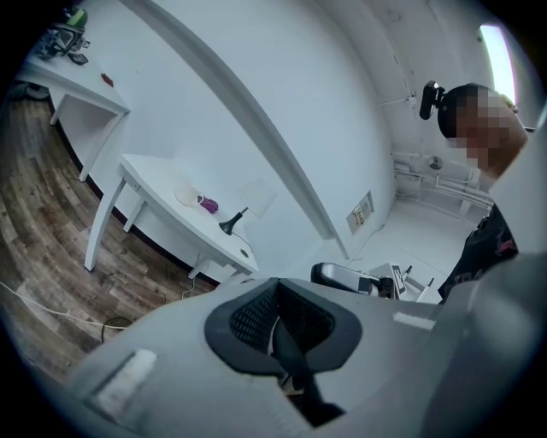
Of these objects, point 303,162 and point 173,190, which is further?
point 303,162

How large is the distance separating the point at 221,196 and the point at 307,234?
1001mm

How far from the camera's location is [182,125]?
2.310 feet

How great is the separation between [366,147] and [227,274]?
2113 mm

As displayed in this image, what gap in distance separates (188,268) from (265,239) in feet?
2.666

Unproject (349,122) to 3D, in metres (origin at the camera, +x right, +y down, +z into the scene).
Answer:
(0.756, -0.940, 1.056)

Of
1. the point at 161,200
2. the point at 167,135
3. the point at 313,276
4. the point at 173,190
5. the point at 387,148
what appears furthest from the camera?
the point at 387,148

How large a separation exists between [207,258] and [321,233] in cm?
129.8

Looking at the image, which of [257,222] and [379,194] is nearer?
[257,222]

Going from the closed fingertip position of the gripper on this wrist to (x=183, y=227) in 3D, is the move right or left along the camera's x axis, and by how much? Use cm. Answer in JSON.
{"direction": "left", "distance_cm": 36.9}

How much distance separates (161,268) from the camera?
2.726ft

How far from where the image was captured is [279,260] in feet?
4.720

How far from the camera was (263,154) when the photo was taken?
39.51 inches

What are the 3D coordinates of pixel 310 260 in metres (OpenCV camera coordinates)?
(0.466, 0.608, 1.619)

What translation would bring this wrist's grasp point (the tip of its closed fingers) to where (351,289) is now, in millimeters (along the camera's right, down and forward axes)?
(90, 44, 29)

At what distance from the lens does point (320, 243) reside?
159.6 centimetres

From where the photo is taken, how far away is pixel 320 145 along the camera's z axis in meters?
1.014

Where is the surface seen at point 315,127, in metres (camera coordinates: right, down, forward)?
(0.340, -0.736, 0.943)

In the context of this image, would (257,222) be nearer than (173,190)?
No

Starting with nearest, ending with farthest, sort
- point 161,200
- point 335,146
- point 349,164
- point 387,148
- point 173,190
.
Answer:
point 161,200 → point 173,190 → point 335,146 → point 349,164 → point 387,148

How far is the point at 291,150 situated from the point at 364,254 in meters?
1.924

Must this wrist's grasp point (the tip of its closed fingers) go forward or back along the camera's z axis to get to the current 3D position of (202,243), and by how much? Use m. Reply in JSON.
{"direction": "forward", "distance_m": 0.388}

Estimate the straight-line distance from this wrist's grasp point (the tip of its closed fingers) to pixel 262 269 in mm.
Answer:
1418

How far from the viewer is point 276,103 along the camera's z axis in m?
0.771

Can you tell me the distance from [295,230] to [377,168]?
1.412m

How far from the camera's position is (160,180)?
1.425 ft

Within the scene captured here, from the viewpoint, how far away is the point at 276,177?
110.7 centimetres
